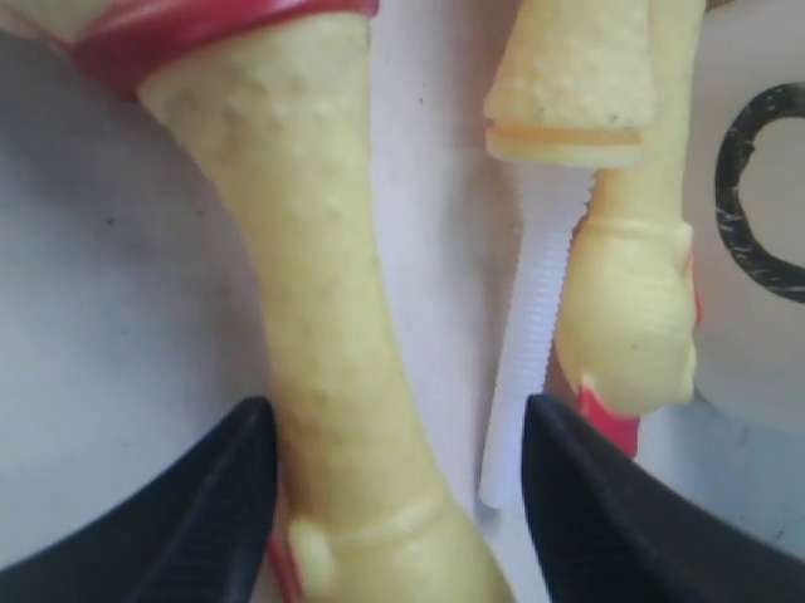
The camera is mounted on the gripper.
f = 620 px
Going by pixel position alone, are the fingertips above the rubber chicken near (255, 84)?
no

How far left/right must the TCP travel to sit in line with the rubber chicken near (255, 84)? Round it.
left by 2 centimeters

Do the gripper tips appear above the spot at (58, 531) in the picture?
yes

